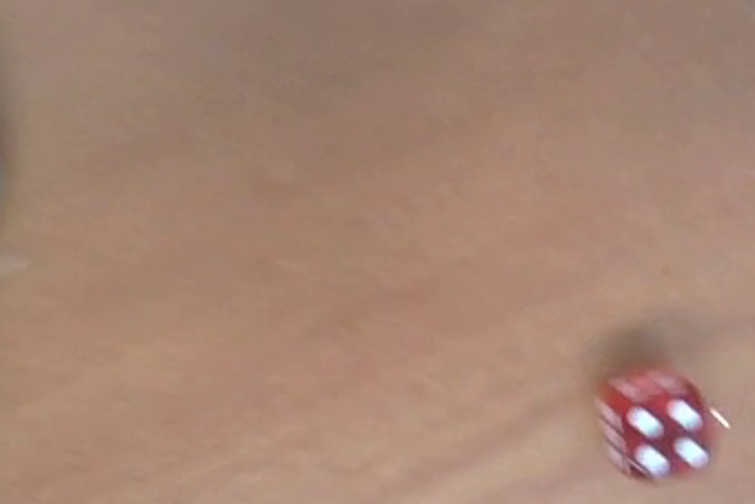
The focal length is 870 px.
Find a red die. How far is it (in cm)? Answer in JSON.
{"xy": [656, 418], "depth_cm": 15.3}
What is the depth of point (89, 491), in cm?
17.9
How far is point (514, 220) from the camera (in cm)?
16.8
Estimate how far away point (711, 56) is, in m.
0.16
